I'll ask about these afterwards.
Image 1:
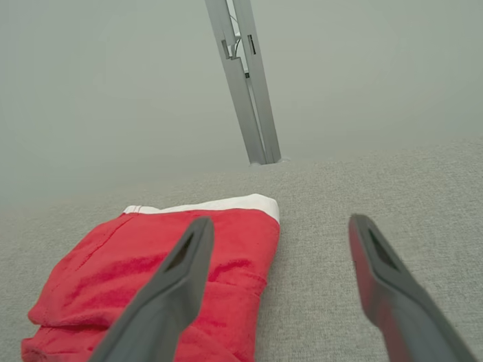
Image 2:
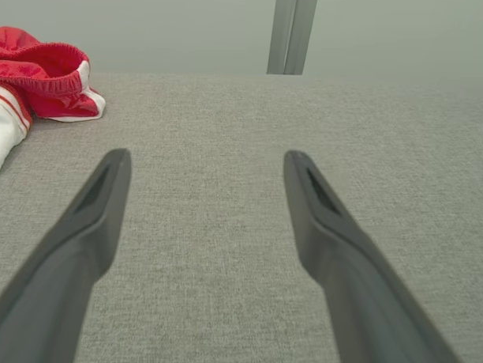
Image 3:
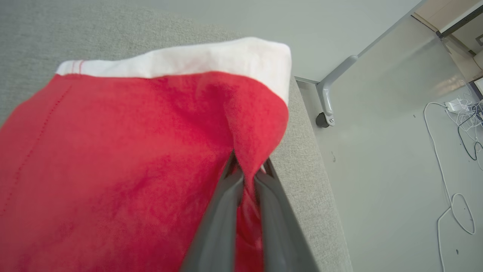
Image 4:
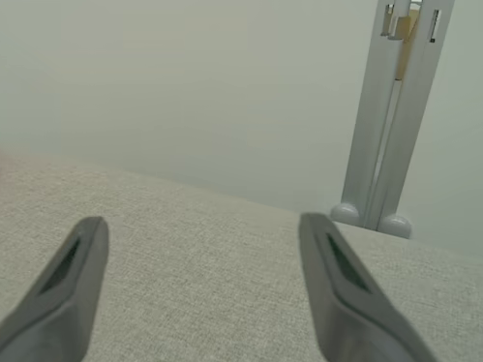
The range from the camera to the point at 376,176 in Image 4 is 66.3 centimeters.
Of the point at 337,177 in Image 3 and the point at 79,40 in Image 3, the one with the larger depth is the point at 337,177 in Image 3.
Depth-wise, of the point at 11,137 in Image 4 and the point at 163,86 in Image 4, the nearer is the point at 163,86 in Image 4.
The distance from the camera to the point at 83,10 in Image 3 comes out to 17.5 centimeters.
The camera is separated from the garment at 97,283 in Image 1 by 23.7 centimeters.
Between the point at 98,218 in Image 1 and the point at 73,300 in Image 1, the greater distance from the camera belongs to the point at 98,218 in Image 1.
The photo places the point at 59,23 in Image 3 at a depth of 15.6 centimeters.
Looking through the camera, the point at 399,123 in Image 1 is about 67.8 centimeters away.
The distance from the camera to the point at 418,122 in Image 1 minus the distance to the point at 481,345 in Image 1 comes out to 49.8 centimeters.
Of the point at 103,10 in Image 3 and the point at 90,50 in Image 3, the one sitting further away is the point at 103,10 in Image 3.
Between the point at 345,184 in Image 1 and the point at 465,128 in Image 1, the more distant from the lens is the point at 465,128 in Image 1.
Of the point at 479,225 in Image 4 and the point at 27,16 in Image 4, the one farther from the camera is the point at 27,16 in Image 4.
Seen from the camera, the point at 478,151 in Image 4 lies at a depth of 60.3 centimeters.
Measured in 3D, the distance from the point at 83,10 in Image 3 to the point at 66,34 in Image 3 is 4.1 centimeters.
